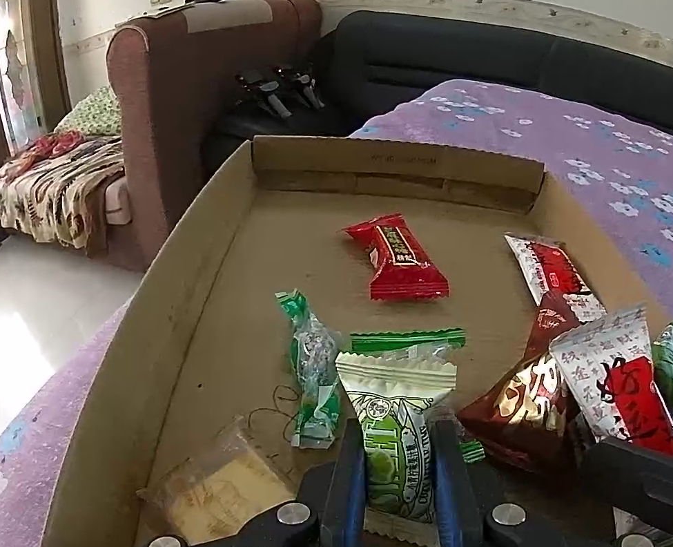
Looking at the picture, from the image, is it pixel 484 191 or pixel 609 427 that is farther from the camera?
pixel 484 191

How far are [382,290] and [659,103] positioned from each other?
1556 millimetres

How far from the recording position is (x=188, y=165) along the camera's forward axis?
1266mm

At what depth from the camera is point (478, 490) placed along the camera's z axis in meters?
0.079

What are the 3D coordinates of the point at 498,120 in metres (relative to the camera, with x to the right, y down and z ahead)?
(0.192, -0.194, 0.472)

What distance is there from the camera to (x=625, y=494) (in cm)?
7.9

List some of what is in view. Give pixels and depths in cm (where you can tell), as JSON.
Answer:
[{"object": "cardboard tray", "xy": [181, 287], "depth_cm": 17.1}, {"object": "green-and-white snack packet", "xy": [393, 431], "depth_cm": 9.8}, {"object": "clear-wrapped biscuit packet", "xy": [222, 495]}]

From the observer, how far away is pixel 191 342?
0.563 feet

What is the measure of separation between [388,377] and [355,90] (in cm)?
157.1

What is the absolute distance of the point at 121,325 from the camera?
0.127m

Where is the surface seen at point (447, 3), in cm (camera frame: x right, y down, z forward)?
(40.5, -112.6, 144.2)

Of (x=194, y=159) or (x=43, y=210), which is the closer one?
(x=194, y=159)

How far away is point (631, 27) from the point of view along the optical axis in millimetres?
1157

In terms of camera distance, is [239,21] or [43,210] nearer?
[239,21]

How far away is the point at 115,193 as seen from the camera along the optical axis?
1302mm

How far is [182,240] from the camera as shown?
0.176 metres

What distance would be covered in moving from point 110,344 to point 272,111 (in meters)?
1.275

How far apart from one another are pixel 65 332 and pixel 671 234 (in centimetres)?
165.8
